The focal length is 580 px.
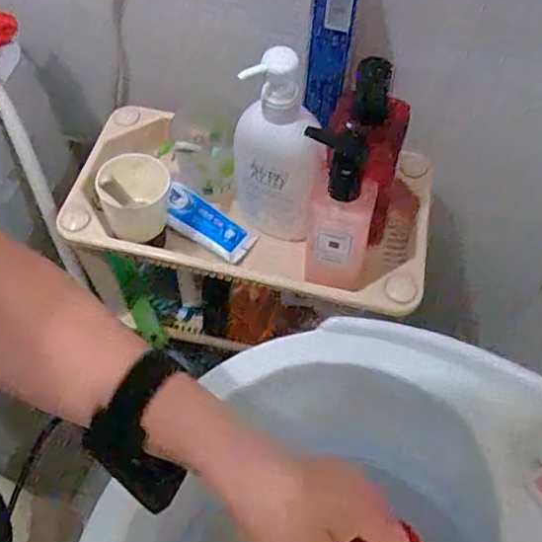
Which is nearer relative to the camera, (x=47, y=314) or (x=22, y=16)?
(x=47, y=314)

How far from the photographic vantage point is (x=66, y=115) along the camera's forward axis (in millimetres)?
805

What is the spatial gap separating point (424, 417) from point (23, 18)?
2.141 ft

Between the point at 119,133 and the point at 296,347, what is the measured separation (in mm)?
330

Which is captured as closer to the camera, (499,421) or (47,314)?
(47,314)

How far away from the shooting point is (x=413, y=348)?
1.899 feet

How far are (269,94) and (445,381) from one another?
0.315 metres

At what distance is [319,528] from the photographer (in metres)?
0.351

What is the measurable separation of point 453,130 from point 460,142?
21mm

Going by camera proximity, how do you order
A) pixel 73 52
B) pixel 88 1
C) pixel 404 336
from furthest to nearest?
pixel 73 52
pixel 88 1
pixel 404 336

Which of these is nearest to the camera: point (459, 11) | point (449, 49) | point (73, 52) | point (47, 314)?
point (47, 314)

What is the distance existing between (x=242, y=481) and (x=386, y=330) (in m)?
0.284

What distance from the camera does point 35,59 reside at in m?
0.734

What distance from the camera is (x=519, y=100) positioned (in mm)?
558

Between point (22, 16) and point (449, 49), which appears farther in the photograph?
point (22, 16)

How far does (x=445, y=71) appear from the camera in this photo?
557mm

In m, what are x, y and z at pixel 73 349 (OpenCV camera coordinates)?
(-0.119, 0.047, 0.354)

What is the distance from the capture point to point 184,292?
811mm

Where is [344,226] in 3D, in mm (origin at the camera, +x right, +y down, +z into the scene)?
(65, -41, 519)

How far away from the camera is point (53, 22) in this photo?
26.87 inches

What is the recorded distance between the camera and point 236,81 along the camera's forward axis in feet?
2.237

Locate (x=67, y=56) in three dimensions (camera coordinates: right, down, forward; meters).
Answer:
(-0.267, -0.280, 0.724)

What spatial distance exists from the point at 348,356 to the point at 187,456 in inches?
10.80
